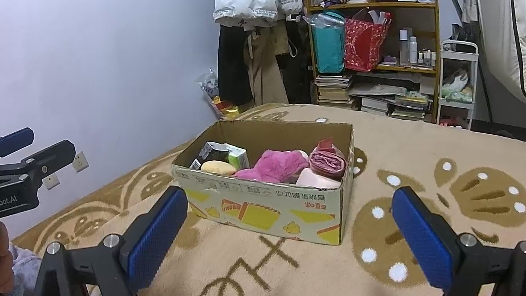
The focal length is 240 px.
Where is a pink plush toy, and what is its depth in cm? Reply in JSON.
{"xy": [275, 166], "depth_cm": 31.9}
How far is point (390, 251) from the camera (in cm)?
26.4
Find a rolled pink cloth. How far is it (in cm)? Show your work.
Pixel: (327, 162)
Edges: (314, 148), (344, 172)
Apparent size = sqrt((344 - 314)^2 + (172 - 148)^2) = 38 px
True size ≈ 4.8 cm
Depth = focal length * true size / apparent size = 240 * 4.8 / 38 = 30.3 cm
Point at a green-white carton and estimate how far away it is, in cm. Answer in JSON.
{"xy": [238, 157], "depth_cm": 37.4}
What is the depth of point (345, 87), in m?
1.282
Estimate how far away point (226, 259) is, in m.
0.285
